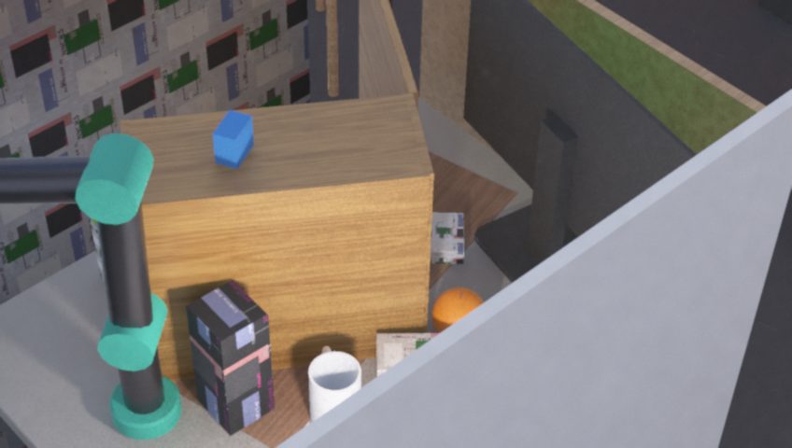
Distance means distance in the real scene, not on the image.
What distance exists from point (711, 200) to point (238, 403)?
0.70 metres

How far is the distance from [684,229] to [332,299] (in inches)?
20.16

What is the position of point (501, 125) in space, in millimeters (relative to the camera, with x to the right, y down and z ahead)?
(163, -153, 2322)

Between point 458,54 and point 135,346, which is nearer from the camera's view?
point 135,346

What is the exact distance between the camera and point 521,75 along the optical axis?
2.21 metres

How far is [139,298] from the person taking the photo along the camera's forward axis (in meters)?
1.92

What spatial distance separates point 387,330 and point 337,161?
310 millimetres

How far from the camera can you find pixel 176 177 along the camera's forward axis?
1.95 m

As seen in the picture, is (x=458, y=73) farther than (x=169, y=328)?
Yes

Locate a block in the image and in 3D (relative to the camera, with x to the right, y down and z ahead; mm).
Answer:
(233, 139), at (-208, -109, 1922)

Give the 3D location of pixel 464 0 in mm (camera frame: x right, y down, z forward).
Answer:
(115, -375, 2507)

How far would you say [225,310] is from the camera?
6.527ft

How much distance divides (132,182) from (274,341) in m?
0.46

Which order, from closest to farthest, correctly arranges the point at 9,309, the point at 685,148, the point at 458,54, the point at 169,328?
the point at 685,148 → the point at 169,328 → the point at 9,309 → the point at 458,54

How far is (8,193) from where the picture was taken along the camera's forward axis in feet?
5.98

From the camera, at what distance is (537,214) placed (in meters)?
2.27

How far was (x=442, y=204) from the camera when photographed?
242.8cm

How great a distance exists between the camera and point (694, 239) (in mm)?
1906

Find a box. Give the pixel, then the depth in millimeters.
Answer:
(447, 238), 2335 millimeters
